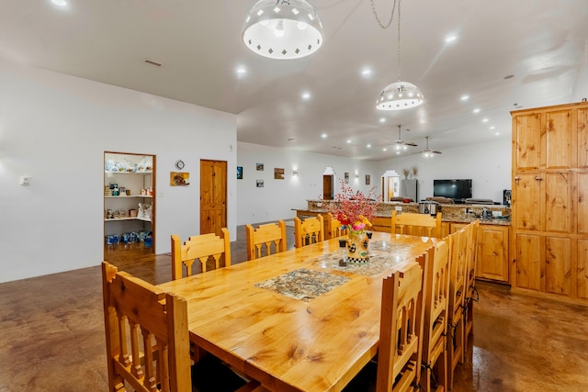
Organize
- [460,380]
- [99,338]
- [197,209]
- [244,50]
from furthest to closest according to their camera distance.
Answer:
[197,209], [244,50], [99,338], [460,380]

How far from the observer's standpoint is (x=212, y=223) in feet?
21.1

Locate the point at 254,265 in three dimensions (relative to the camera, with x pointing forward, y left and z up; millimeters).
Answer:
(1954, 273, -477)

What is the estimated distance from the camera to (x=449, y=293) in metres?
1.90

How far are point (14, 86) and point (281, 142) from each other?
22.7ft

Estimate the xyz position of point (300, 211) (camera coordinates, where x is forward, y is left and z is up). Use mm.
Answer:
(6410, -154, -350)

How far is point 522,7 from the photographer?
9.77 feet

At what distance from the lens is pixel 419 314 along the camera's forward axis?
1.29 m

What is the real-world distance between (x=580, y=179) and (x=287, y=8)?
143 inches

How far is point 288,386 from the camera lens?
0.80 meters

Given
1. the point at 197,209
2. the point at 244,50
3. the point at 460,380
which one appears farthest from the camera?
the point at 197,209

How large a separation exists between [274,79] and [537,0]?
129 inches

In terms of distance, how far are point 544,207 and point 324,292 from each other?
3.32 metres

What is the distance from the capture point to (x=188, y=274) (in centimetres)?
173

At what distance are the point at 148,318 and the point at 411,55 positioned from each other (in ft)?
14.2

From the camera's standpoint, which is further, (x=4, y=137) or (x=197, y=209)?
(x=197, y=209)

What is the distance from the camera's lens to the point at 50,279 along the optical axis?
409cm

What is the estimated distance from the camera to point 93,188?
471 cm

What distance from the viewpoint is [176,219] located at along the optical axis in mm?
5785

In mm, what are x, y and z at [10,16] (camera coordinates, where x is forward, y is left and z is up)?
(2965, 2936, 1856)

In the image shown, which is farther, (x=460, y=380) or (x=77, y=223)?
(x=77, y=223)

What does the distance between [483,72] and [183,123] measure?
5.47m

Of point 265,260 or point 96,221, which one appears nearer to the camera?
point 265,260
